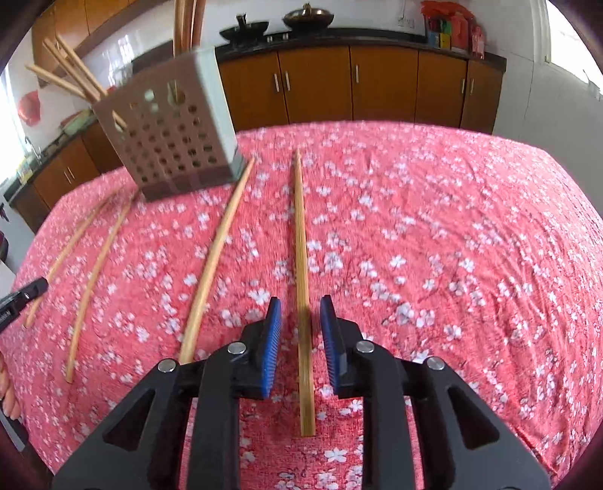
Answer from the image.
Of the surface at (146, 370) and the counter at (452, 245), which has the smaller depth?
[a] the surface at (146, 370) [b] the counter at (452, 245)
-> [a] the surface at (146, 370)
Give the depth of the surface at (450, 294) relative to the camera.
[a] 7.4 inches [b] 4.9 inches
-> [b] 4.9 inches
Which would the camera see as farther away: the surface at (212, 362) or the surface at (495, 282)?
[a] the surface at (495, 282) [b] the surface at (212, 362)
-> [a] the surface at (495, 282)
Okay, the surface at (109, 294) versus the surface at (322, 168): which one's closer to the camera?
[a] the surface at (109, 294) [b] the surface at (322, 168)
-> [a] the surface at (109, 294)
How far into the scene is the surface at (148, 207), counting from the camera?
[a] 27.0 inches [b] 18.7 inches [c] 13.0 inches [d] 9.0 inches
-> [d] 9.0 inches
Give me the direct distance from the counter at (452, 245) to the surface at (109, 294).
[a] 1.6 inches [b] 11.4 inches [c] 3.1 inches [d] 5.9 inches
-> [b] 11.4 inches
